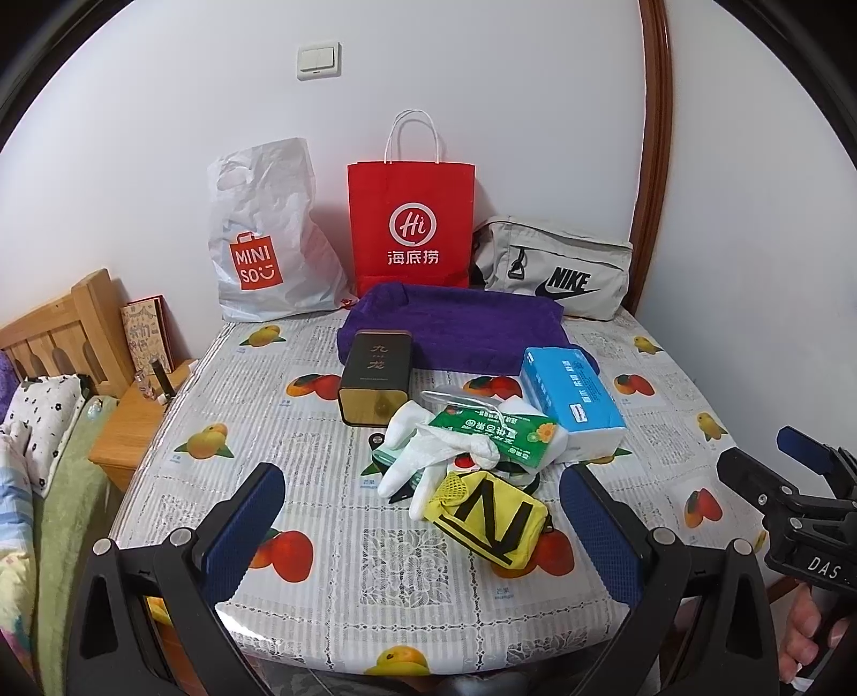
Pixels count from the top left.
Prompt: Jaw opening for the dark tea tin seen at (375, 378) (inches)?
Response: 3.1 inches.

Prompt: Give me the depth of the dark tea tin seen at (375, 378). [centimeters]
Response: 36.3 centimeters.

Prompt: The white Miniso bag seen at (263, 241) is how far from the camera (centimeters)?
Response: 45.2 centimeters.

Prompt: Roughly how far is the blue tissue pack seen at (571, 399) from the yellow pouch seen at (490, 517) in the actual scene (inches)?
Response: 6.6 inches.

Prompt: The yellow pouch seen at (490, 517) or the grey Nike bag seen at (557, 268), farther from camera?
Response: The grey Nike bag.

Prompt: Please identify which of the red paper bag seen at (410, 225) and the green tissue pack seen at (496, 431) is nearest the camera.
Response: The green tissue pack.

